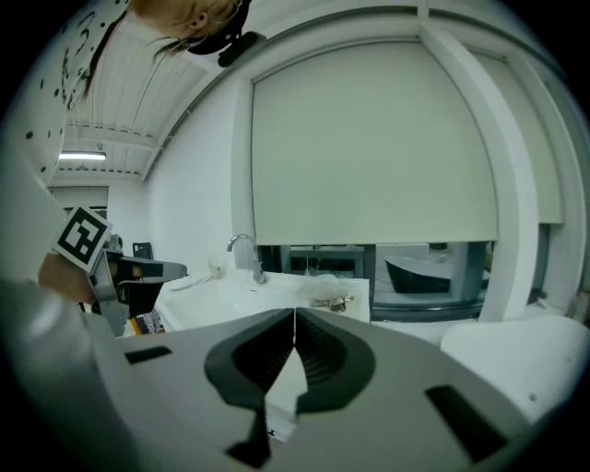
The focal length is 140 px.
Can you tell me which is farther away, point column 326, row 255 or point column 219, row 291?
Answer: point column 326, row 255
What's the depth of point column 421, row 194 in this frame?
Answer: 0.532 m
I want to know how far point column 303, row 269 is from the camera.
Answer: 1.475 m
Need depth of point column 187, row 170 from the camera.
Answer: 1.102 m
Identify the one closer to the camera: point column 316, row 256 or point column 410, row 164.
Answer: point column 410, row 164
